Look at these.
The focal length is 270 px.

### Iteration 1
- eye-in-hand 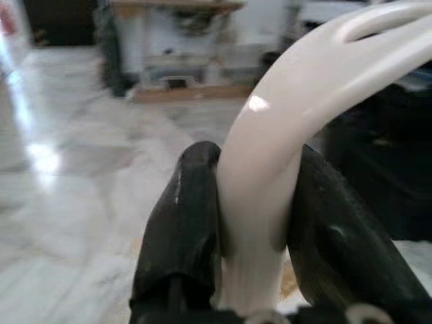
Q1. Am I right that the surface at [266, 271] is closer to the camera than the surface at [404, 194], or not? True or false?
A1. True.


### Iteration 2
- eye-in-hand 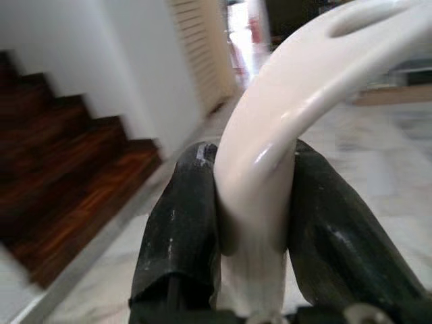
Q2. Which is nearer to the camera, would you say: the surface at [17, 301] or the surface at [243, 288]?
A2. Of the surface at [17, 301] and the surface at [243, 288], the camera is closer to the surface at [243, 288].

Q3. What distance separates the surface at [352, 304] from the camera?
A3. Measured from the camera, the surface at [352, 304] is 8.1 cm away.

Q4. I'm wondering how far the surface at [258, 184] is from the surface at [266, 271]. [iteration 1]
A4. The Euclidean distance from the surface at [266, 271] to the surface at [258, 184] measures 3.6 cm.

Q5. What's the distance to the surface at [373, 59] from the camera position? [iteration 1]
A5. In camera coordinates, the surface at [373, 59] has a depth of 8.3 cm.

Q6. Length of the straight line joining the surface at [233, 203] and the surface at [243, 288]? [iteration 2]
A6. The distance separating the surface at [233, 203] and the surface at [243, 288] is roughly 3.6 cm.

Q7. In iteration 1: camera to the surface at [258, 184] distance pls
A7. The surface at [258, 184] is at a depth of 6.2 cm.

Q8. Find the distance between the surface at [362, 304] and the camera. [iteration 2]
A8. Measured from the camera, the surface at [362, 304] is 7.8 cm away.

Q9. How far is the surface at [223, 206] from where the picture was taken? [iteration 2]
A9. The camera sees the surface at [223, 206] at a depth of 6.6 cm.

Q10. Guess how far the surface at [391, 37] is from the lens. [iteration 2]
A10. Seen from the camera, the surface at [391, 37] lies at a depth of 8.0 cm.

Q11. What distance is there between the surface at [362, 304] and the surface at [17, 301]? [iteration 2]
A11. As the crow flies, the surface at [362, 304] to the surface at [17, 301] is 111.9 cm.

